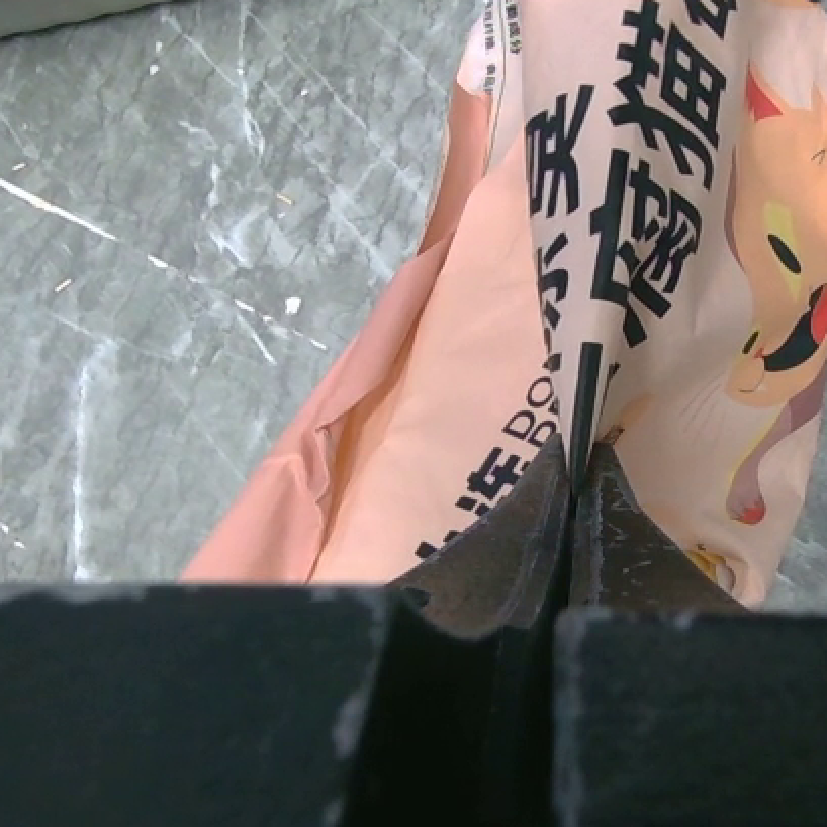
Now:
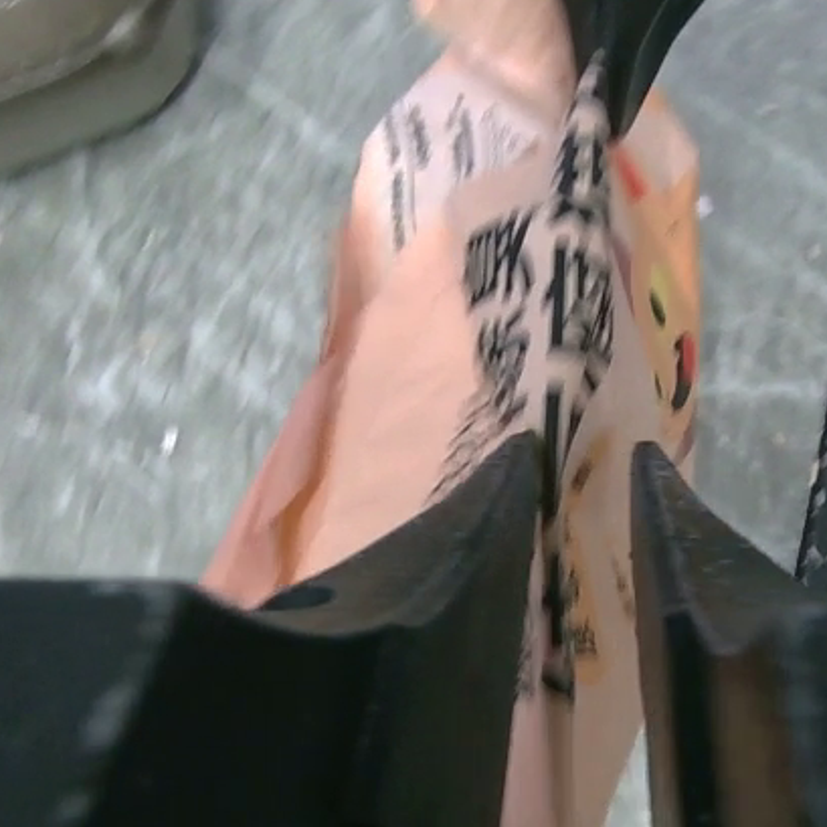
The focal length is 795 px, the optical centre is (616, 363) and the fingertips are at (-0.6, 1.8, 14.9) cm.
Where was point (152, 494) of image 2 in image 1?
[268, 356]
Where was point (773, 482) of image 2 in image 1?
out of view
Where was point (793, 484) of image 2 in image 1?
out of view
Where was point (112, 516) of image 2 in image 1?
[226, 370]
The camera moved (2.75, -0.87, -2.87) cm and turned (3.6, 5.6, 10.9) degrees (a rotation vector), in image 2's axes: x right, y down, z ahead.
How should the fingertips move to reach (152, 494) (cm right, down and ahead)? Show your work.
In image 1: (268, 356)
Lens distortion: small, but there's too little parallax to triangulate reliably
Estimated depth: about 30.8 cm
Right of the camera: about -18.2 cm
Down from the camera: about 5.2 cm
From the fingertips = (right, down, depth) - fingertips = (-18.2, 5.2, 30.8) - (-0.6, 1.8, 14.9) = (-17.6, 3.4, 15.9) cm
Would the fingertips close on that exact spot? no
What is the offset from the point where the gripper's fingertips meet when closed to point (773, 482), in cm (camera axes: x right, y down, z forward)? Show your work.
In image 1: out of view, so can't triangulate
Estimated depth: about 32.4 cm
Right of the camera = (x - centre x) * depth / focal length = (773 - 616) * 32.4 / 795 = 6.4 cm
Down from the camera = (y - centre y) * depth / focal length = (482 - 363) * 32.4 / 795 = 4.8 cm
From the fingertips = (right, down, depth) - fingertips = (6.4, 4.8, 32.4) - (-0.6, 1.8, 14.9) = (7.0, 3.0, 17.5) cm
Would the fingertips close on that exact spot? no
